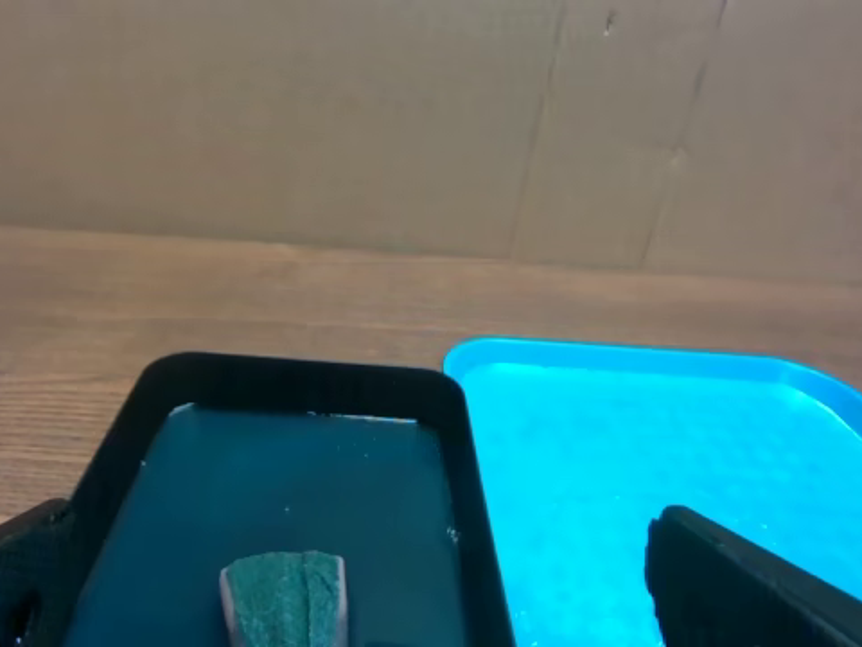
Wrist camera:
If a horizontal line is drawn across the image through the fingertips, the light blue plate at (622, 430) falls above it.
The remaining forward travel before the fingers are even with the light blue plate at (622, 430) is 24.4 centimeters.
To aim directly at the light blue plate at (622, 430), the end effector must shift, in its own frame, down.
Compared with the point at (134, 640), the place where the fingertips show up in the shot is higher.
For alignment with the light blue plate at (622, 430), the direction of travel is right.
